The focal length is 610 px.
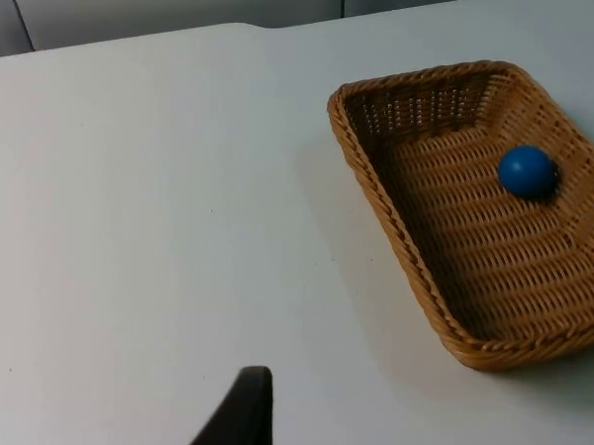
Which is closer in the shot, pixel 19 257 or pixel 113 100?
pixel 19 257

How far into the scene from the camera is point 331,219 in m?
0.535

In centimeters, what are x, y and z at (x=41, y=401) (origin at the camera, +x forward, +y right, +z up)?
(42.0, -17.6, -12.4)

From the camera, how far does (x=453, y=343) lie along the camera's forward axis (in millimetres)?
389

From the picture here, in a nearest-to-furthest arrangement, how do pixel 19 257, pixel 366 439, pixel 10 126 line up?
pixel 366 439 → pixel 19 257 → pixel 10 126

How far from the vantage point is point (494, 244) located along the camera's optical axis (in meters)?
0.503

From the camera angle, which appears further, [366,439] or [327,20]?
[327,20]

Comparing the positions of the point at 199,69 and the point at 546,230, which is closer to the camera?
the point at 546,230

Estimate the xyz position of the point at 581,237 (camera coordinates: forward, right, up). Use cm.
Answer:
(50.2, 23.4, -1.3)

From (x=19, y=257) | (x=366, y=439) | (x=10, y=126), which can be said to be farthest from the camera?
(x=10, y=126)

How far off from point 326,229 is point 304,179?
0.217 feet

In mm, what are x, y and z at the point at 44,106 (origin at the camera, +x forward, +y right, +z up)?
(648, -266, 122)

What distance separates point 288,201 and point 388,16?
13.77 inches

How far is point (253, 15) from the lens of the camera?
808 millimetres

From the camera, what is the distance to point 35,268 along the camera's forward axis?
499 mm

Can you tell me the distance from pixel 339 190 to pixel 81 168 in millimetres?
245

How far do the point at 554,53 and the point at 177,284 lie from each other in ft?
1.700

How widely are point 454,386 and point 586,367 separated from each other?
0.098 m

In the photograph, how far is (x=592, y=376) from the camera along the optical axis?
43.3 centimetres

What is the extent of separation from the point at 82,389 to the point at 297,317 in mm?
161

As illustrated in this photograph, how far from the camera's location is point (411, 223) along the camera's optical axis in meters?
0.520

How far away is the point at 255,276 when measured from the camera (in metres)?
0.492

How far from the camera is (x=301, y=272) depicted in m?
0.495
